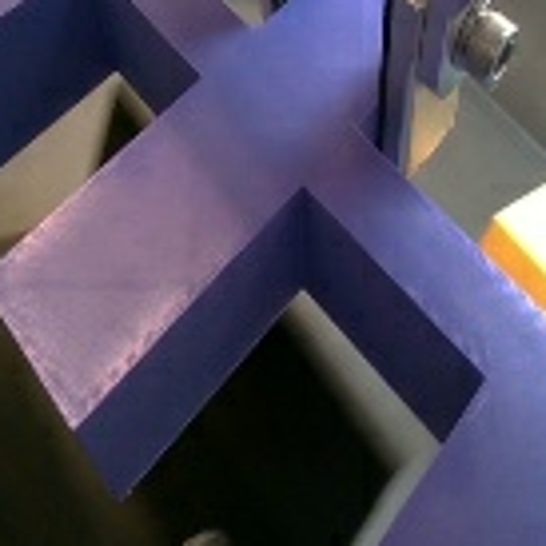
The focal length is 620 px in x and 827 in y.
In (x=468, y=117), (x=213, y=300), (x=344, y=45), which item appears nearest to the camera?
(x=213, y=300)

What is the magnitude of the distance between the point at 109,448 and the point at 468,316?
0.306 ft

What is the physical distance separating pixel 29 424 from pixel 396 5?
0.125m

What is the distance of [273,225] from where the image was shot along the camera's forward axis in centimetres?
17.0

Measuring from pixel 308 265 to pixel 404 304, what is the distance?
0.131 ft

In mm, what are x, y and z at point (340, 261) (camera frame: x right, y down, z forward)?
(20, -3, 177)

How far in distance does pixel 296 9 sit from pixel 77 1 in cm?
8.1

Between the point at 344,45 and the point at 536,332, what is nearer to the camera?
the point at 536,332

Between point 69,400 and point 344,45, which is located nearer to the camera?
point 69,400

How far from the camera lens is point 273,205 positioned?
0.169m

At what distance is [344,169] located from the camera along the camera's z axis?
6.83 inches

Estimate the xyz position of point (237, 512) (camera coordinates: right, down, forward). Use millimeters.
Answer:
(-9, 49, 174)

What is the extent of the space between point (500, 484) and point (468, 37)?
0.278ft

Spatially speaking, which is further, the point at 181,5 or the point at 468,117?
the point at 468,117

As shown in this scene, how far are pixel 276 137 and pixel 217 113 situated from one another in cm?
1.9

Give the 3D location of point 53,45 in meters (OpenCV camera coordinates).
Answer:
(-0.078, -0.061, 0.224)

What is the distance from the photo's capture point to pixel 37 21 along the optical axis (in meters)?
0.214

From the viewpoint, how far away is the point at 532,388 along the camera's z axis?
5.76 inches

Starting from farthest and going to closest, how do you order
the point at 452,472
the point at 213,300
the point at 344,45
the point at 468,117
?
the point at 468,117
the point at 344,45
the point at 213,300
the point at 452,472

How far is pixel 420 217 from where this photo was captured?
16.8cm

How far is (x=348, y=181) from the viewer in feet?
0.565

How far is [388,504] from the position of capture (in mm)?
206

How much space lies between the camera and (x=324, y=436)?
0.158 metres
